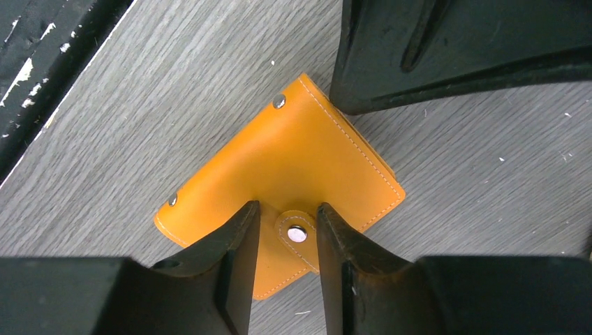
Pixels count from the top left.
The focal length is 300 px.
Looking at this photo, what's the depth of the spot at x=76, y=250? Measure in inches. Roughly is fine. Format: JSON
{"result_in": 7}
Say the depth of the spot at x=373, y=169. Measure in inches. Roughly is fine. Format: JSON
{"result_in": 5}
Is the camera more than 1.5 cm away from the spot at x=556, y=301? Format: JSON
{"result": true}
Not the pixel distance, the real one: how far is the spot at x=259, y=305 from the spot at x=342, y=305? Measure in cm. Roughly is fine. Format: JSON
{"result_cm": 13}
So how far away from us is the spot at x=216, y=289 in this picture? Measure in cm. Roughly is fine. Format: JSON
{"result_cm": 7}
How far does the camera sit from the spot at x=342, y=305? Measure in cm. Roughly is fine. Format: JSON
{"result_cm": 8}
